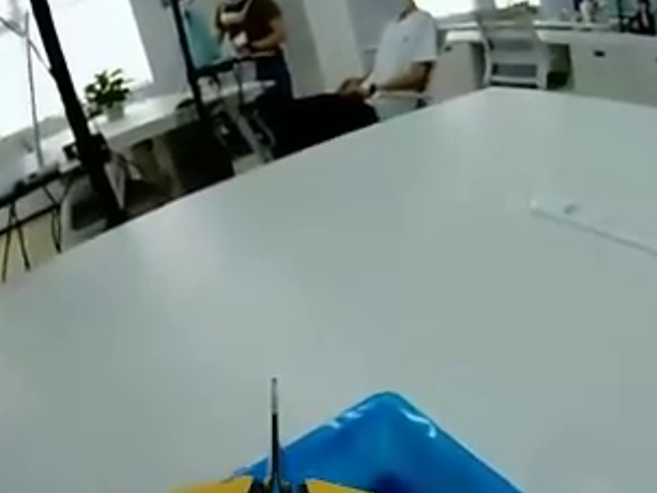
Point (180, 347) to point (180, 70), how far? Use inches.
Straight line: 167.1in.
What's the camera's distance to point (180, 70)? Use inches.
The camera is 156.4in from point (180, 70).
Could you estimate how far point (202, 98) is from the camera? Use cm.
It's 192.4cm away.
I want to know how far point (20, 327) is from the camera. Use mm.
Estimated at 397mm.
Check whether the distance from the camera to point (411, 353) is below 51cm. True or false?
true
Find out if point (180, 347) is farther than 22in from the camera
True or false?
false
